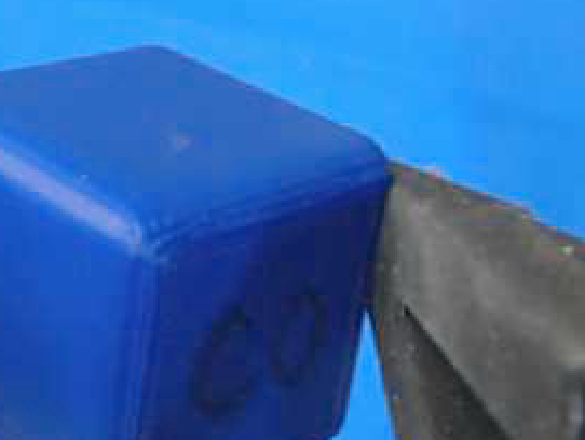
Looking at this photo, what's the depth of pixel x=400, y=5? (Unit: cm) A rough figure will do. Digits only. Answer: 60
Pixel x=471, y=70 — depth? (Unit: cm) A rough figure will do. Digits only. Answer: 59
what depth is pixel x=385, y=337 at
(Unit: cm) A rough figure will do. Digits only. Answer: 14
